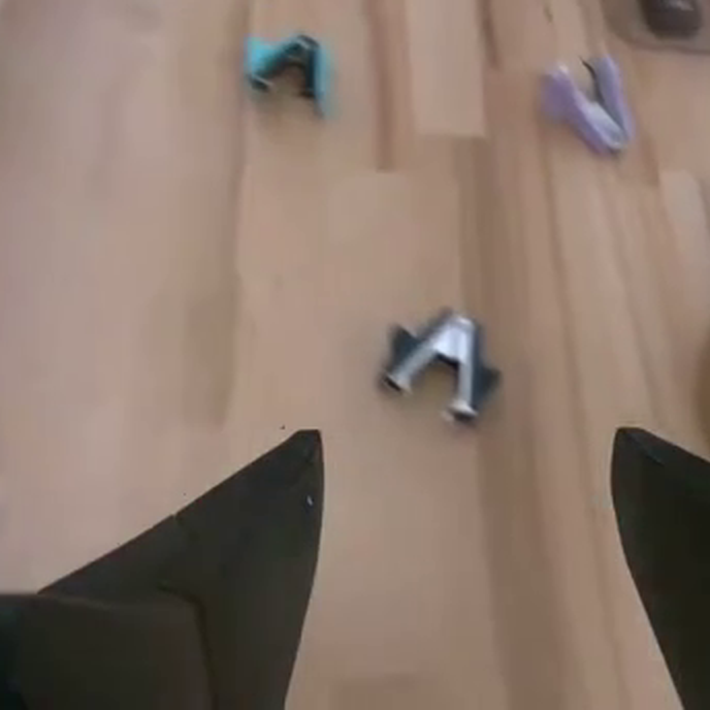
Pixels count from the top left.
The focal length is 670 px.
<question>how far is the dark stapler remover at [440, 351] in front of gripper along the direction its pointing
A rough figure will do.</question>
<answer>0.19 metres ahead.</answer>
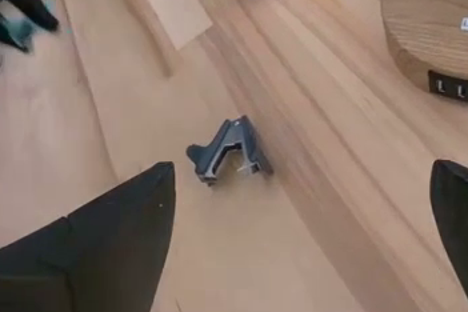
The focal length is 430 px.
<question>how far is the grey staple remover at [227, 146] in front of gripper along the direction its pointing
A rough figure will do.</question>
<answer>0.18 metres ahead.</answer>
